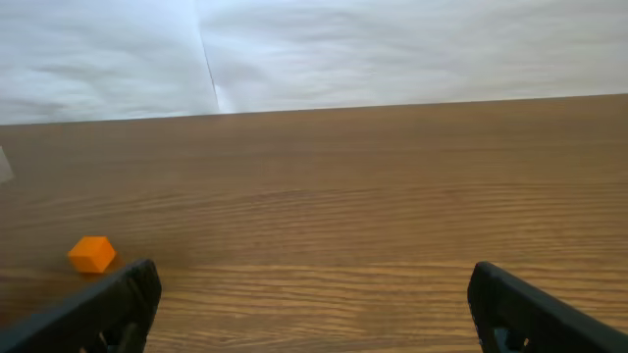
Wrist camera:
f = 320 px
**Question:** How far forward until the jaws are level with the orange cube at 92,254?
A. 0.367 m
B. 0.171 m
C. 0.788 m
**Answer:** B.

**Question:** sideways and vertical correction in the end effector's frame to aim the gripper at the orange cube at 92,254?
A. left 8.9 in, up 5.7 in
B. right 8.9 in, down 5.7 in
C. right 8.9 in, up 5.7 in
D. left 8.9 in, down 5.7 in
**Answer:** D.

